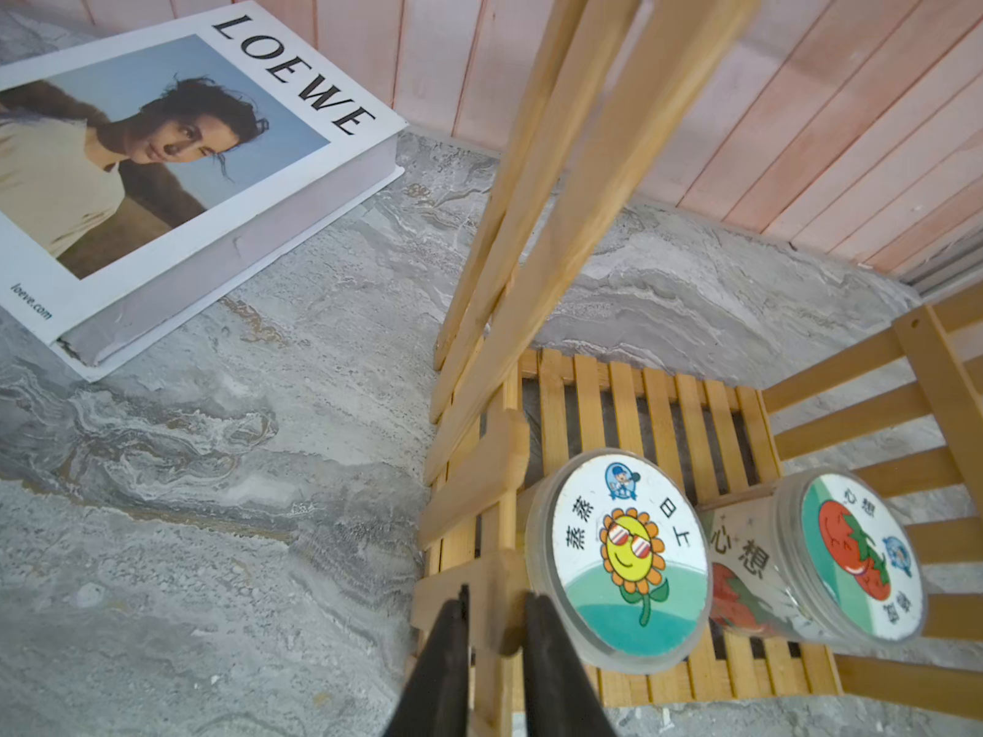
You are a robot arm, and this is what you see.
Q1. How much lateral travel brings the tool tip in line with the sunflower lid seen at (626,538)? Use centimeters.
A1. Approximately 5.6 cm right.

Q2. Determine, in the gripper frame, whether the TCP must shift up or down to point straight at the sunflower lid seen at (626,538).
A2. It's down.

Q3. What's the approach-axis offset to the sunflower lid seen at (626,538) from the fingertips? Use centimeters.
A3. Still 6.6 cm.

